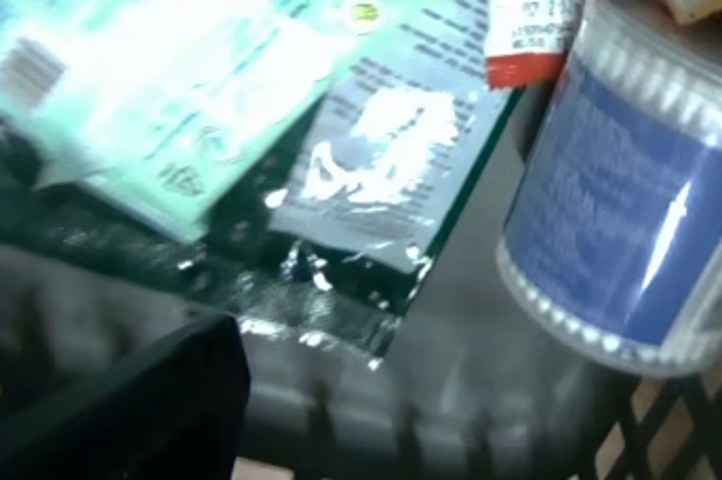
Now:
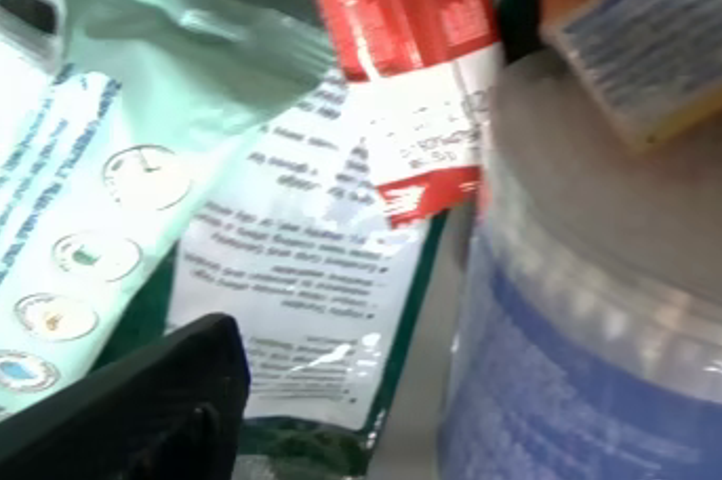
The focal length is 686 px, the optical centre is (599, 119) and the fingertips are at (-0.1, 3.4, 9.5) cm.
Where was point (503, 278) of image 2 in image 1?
[594, 82]
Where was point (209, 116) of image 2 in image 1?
out of view
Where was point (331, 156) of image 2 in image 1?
[456, 35]
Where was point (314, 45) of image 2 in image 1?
out of view
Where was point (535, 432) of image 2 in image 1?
[602, 180]
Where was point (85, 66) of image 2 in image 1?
out of view
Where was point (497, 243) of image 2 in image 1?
[592, 61]
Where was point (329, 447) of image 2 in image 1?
[383, 287]
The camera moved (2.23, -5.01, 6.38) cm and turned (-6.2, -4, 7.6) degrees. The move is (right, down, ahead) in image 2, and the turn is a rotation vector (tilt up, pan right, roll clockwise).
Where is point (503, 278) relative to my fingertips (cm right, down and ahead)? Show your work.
Same point in image 1: (594, 82)
Lens distortion: small
Without the rotation = (594, 82) rotated by (6.2, 4, -7.6) degrees = (632, 5)
Shift in y = 5 − 278 = -273 px
Pixels from centre = 5 − 119 = -114 px
Depth = (focal length × move down − pixels from centre × move ahead) ÷ shift = (686 × (-5.01) − (-114) × 6.38) ÷ (-273) = (-3436.86 − (-727.32)) ÷ (-273) = -2709.54 ÷ (-273) = 9.9 cm
Right of the camera = (x − centre x) × depth ÷ focal length = (503 − 599) × 9.9 ÷ 686 = -1.4 cm
Down from the camera = (y − centre y) × depth ÷ focal length = (278 − 119) × 9.9 ÷ 686 = 2.3 cm
From the fingertips = (right, down, depth) − fingertips = (-1.4, 2.3, 9.9) − (-0.1, 3.4, 9.5) = (-1.3, -1.1, 0.4) cm
Is that point where the fingertips would close? maybe
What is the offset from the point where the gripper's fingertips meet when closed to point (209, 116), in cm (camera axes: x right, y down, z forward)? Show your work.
Same point in image 1: out of view, so can't triangulate
Depth by eye ≈ 11.6 cm
Right of the camera = (x − centre x) × depth ÷ focal length = (209 − 599) × 11.6 ÷ 686 = -6.6 cm
Down from the camera = (y − centre y) × depth ÷ focal length = (116 − 119) × 11.6 ÷ 686 = -0.1 cm
From the fingertips = (right, down, depth) − fingertips = (-6.6, -0.1, 11.6) − (-0.1, 3.4, 9.5) = (-6.5, -3.5, 2.1) cm
Is that point where the fingertips would close? no
